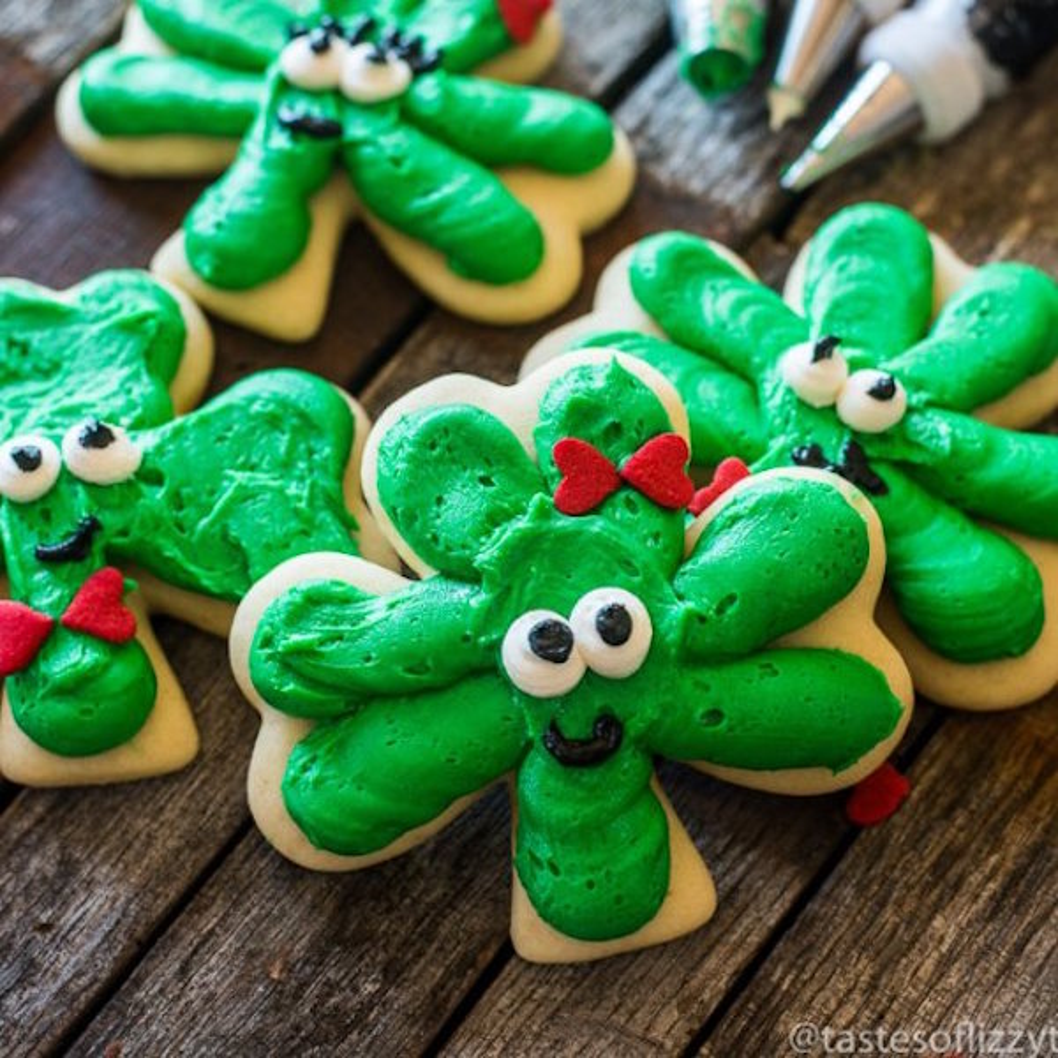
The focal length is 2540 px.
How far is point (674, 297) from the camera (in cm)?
35.8
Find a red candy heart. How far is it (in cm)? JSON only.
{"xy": [662, 471], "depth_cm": 32.1}
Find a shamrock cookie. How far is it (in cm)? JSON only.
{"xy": [565, 648], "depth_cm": 30.9}
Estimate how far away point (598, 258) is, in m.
0.382
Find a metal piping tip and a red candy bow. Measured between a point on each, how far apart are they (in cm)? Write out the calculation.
Metal piping tip: pixel (859, 126), depth: about 37.9 cm
Red candy bow: pixel (633, 471), depth: about 32.1 cm
Difference across the image: about 6.4 cm
Depth difference = 37.9 - 32.1 = 5.8 cm
Total distance = sqrt(difference across the image^2 + depth difference^2) = sqrt(6.4^2 + 5.8^2) = 8.6 cm
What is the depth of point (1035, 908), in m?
0.334
